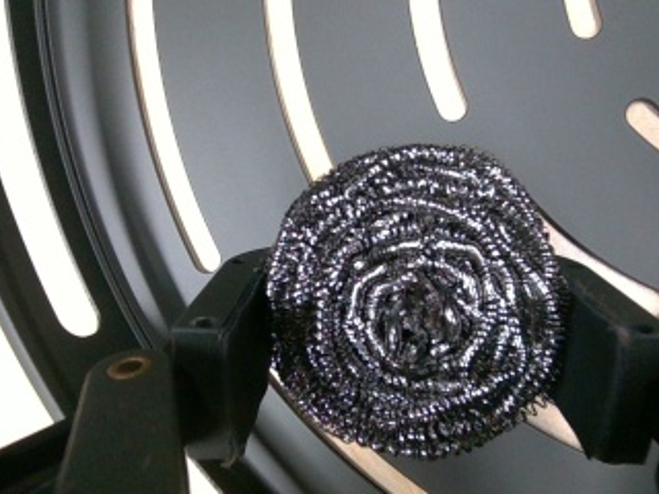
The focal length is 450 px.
What is the depth value of pixel column 279, row 470? Answer: About 12.9 cm
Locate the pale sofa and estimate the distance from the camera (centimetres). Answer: Not in this picture
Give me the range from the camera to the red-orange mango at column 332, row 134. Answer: Not visible
Give me the range from the camera to pixel column 484, row 301. Answer: About 6.5 cm
Locate the round steel-wool scourer and estimate the distance from the camera (centimetres). Answer: column 414, row 299, 6.6 cm
